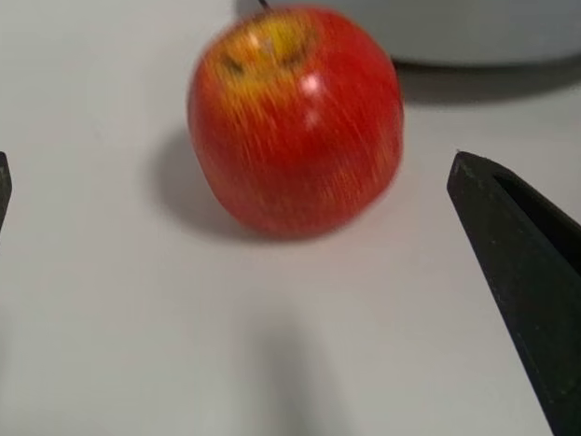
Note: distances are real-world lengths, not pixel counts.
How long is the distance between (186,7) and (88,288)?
0.20 m

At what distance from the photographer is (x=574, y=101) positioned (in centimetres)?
27.0

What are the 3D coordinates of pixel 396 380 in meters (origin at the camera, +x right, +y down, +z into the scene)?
(0.031, 0.049, 0.198)

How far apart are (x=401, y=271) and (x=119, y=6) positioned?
0.841 feet

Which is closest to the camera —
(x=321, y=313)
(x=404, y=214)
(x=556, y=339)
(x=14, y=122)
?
(x=556, y=339)

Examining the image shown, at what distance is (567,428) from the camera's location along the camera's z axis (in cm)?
9.7

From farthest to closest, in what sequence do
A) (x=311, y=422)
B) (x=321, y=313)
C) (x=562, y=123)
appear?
(x=562, y=123) > (x=321, y=313) > (x=311, y=422)

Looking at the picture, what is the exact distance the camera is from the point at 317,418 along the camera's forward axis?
0.19 meters

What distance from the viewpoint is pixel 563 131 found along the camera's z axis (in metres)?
0.26

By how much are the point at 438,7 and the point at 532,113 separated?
0.08 meters

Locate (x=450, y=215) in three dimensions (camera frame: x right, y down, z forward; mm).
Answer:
(57, -2, 237)

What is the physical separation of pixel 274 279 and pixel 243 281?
0.01 m

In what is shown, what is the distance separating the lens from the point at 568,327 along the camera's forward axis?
9.4 cm

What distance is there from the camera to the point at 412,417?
0.625 feet

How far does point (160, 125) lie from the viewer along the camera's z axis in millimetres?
285

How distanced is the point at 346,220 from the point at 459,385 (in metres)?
0.07

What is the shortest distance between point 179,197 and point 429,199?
0.10m

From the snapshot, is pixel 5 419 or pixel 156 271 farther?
pixel 156 271

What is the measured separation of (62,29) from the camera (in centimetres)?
35.5

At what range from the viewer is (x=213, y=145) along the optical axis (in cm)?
20.1

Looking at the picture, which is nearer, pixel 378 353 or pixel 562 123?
pixel 378 353

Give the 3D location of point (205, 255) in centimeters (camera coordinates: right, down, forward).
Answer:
(-3.3, 1.4, 23.3)
